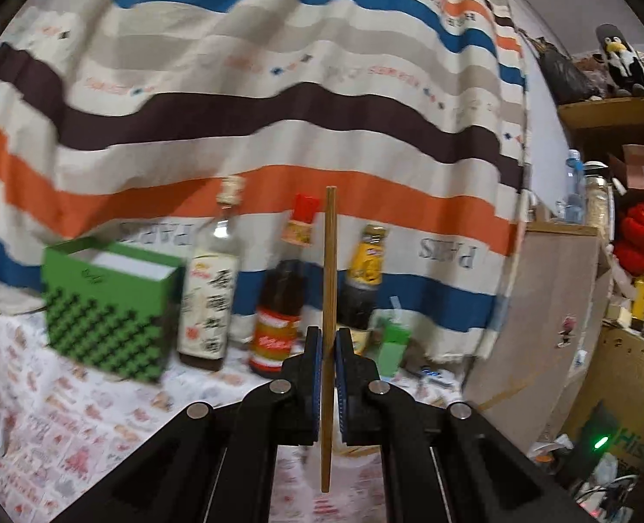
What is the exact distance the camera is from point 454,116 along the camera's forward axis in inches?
15.77

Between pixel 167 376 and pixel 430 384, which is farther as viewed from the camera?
pixel 430 384

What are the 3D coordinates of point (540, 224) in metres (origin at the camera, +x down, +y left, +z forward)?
(-0.069, -0.392, 0.354)

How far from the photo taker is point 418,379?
440 mm

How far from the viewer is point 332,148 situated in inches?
14.68

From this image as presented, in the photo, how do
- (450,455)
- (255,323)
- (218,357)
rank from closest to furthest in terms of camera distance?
(450,455)
(218,357)
(255,323)

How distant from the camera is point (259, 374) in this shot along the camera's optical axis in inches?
13.68

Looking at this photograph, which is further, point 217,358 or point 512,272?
point 512,272

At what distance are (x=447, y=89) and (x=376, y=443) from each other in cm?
55.3

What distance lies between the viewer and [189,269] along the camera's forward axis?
29.7 cm

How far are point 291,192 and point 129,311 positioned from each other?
0.834 ft

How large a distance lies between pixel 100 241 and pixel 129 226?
0.056 meters

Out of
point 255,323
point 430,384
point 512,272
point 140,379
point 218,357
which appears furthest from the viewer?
point 430,384

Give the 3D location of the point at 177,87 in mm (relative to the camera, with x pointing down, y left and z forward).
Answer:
(-213, 177, 237)

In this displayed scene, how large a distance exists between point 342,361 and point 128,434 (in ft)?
1.327

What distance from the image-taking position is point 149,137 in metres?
0.251

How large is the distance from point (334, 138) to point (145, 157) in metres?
0.269

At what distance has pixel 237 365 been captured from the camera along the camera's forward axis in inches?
14.13

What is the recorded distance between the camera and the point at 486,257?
363 mm

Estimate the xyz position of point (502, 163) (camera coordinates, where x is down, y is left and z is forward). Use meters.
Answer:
(-0.186, -0.337, 0.390)

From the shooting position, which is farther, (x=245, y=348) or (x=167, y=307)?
(x=245, y=348)

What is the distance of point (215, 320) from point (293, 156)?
239mm

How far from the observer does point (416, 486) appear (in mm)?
40
